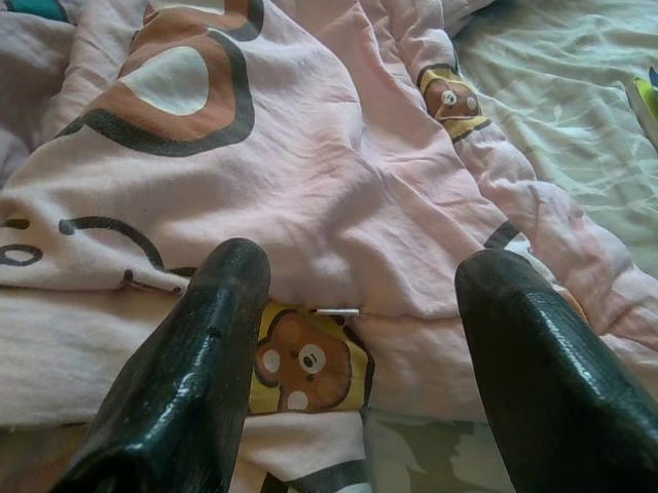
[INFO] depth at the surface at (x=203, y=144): 17 cm
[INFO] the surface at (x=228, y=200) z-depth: 17 cm
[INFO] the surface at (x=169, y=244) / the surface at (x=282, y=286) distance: 5 cm
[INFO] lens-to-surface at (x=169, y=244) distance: 15 cm
